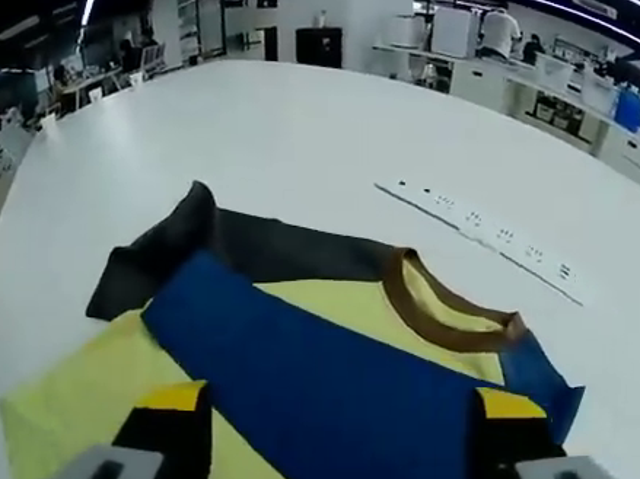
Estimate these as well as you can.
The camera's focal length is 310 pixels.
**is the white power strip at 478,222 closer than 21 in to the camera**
Yes.

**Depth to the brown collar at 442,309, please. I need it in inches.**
Roughly 9.1 in.

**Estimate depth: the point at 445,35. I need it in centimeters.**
Roughly 172.7 cm.

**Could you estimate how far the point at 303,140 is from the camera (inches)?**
Roughly 19.8 in.

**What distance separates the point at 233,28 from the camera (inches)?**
Roughly 194.3 in.

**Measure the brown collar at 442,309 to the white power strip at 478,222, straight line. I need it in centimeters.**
Roughly 15.3 cm.

